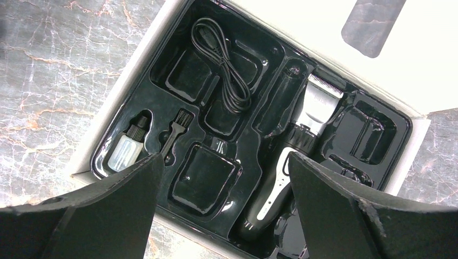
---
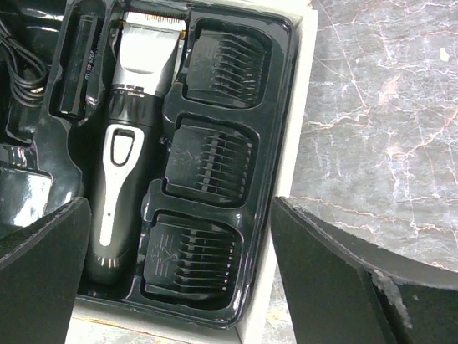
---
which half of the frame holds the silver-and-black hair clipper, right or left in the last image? left
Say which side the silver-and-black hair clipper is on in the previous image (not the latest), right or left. right
